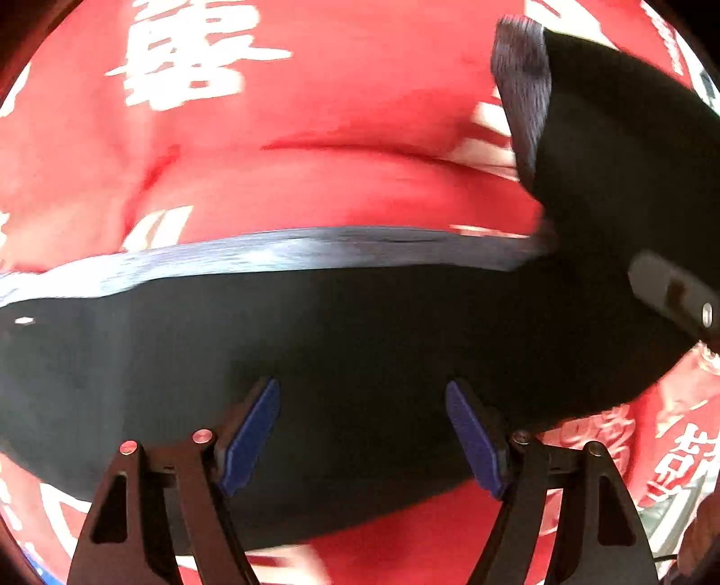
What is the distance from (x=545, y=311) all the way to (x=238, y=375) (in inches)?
7.72

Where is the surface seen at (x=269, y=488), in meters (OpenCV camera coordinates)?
(-0.048, 0.094, 0.115)

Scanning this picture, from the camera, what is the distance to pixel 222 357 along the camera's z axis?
140 millimetres

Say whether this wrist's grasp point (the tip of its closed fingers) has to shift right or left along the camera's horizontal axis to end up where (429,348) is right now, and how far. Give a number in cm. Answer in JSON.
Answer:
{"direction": "right", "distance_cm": 3.7}

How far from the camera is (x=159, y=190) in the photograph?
0.690ft

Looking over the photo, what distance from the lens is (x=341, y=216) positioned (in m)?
0.222

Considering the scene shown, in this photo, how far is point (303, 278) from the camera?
0.159 meters

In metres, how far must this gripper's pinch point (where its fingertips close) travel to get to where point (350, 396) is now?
0.014

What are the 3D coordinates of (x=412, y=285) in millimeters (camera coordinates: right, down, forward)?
(29, -12, 158)

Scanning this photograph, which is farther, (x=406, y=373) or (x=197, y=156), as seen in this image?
(x=197, y=156)

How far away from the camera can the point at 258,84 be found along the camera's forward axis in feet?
0.485

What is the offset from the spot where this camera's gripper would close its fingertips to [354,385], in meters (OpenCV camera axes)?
(-0.004, 0.006, 0.008)

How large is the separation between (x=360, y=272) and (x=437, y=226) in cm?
11.5

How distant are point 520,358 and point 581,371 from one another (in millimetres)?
55

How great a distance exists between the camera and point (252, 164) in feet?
0.750

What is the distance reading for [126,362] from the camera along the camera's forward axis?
0.429 ft

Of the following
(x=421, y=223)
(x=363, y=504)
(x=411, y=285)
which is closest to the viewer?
(x=363, y=504)

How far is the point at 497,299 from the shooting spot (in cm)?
16.0

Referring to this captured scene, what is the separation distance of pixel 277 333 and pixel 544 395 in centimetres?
16.3

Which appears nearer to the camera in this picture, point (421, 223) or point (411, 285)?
point (411, 285)

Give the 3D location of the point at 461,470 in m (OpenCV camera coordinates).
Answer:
(0.053, 0.087, 0.122)

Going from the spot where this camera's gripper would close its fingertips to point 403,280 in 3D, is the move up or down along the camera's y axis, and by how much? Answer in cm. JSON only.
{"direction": "up", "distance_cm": 5.0}

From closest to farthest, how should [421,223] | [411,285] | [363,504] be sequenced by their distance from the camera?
[363,504] → [411,285] → [421,223]

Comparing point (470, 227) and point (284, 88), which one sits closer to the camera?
point (284, 88)

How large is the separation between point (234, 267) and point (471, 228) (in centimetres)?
21.0

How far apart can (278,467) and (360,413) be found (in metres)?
0.052

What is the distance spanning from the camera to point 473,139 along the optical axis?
21.9cm
